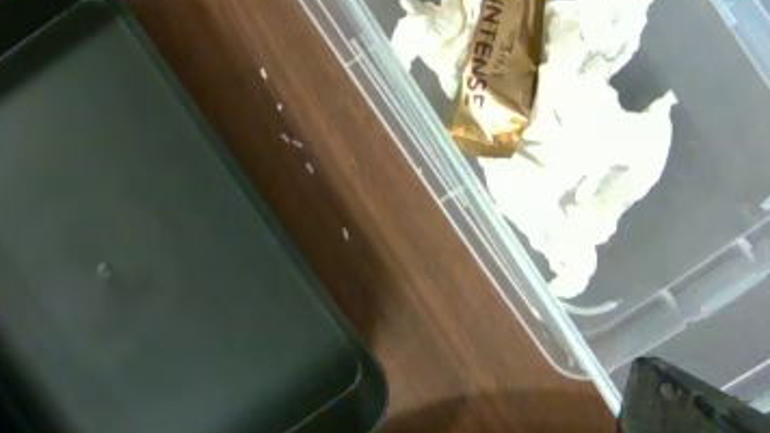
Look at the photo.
Would the horizontal pixel coordinate of the centre be larger than that of the black rectangular tray at <76, 269>?
yes
Would the black rectangular tray at <76, 269> be on the left or right hand side of a person looking over the camera's shoulder?
left
